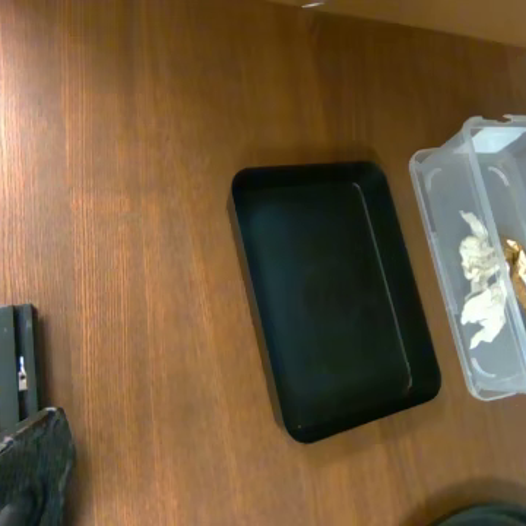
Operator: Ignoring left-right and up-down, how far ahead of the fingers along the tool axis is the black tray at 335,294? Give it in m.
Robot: 0.389
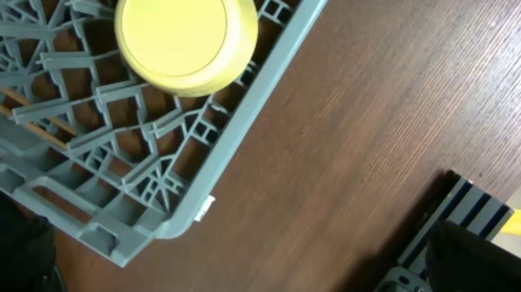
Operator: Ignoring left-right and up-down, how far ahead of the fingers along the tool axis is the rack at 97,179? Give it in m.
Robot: 0.252
